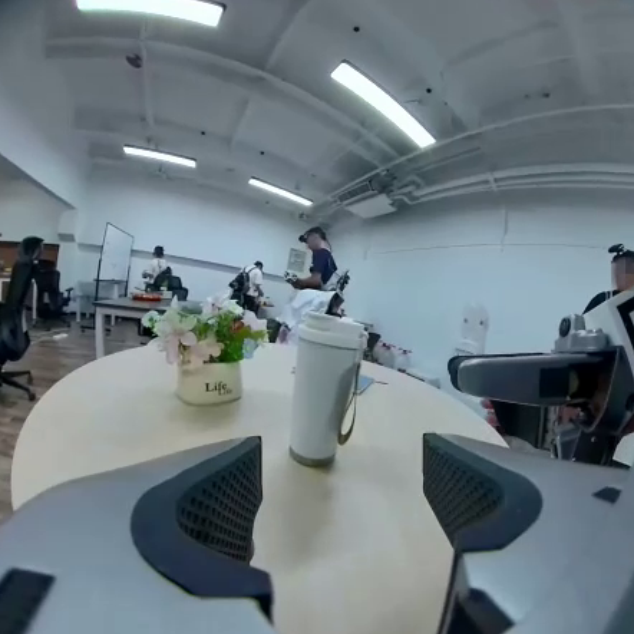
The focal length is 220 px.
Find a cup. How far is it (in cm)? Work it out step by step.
Pixel: (323, 392)
Opposite edges: (295, 385), (353, 397)
Size in pixels = √((353 − 295)² + (397 − 385)²) = 59 px
Physical size ≈ 7.2 cm
Depth = focal length × physical size ÷ size in pixels = 220 × 7.2 ÷ 59 = 26.8 cm
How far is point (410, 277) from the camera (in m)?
3.443
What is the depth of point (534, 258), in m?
2.032
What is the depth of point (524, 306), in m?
2.118
